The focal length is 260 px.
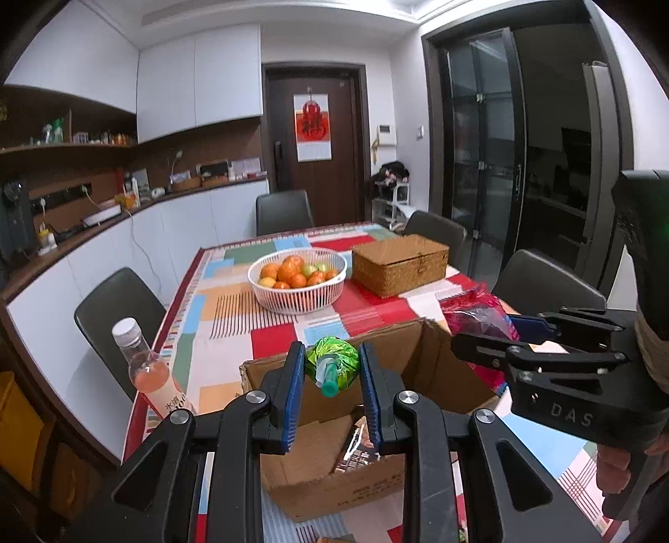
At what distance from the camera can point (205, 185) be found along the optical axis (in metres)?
1.73

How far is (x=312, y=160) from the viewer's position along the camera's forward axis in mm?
2242

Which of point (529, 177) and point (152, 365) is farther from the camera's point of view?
point (529, 177)

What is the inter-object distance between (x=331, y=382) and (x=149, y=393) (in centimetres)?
31.1

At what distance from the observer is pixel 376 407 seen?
0.08 meters

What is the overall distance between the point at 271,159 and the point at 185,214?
2.908ft

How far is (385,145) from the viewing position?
7.155 feet

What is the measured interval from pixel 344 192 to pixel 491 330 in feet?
8.30

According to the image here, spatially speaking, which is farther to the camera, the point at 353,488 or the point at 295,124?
the point at 295,124

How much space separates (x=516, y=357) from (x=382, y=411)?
0.244 feet

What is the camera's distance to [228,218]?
181.8 centimetres

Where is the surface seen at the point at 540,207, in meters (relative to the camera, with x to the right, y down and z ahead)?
(1.323, -0.485, 1.171)

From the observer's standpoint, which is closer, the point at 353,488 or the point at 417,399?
the point at 417,399

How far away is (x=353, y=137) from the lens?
2239 mm

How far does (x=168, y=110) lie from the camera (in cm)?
128.4

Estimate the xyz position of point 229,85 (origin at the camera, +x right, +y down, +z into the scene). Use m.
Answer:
(-0.747, -1.462, 1.354)

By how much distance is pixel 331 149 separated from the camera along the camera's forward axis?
2.25 meters

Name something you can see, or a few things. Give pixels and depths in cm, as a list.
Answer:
- open cardboard box (439, 368): 29.8 cm
- dark snack packet (356, 443): 27.4 cm
- wicker box (399, 263): 60.5 cm
- pink drink bottle (151, 376): 26.2 cm
- red packet (473, 313): 13.3 cm
- green-wrapped lollipop (333, 364): 10.4 cm
